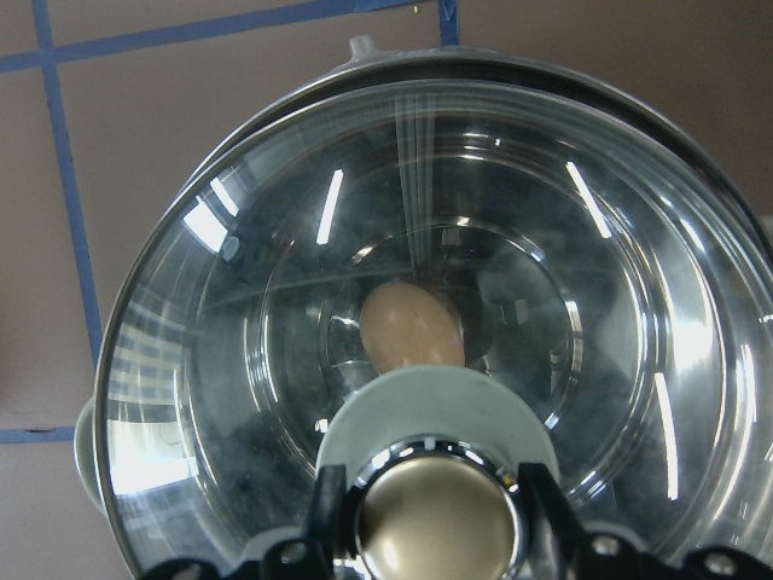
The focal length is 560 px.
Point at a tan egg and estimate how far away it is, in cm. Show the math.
Position in the image: (406, 326)
Edge pixels: (360, 329), (456, 321)
Apparent size = sqrt((456 - 360)**2 + (329 - 321)**2) = 96 px
True size ~ 4.9 cm
Depth = focal length * true size / apparent size = 560 * 4.9 / 96 = 28.6 cm
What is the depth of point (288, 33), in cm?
31.7
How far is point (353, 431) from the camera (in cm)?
15.6
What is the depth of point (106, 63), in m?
0.33
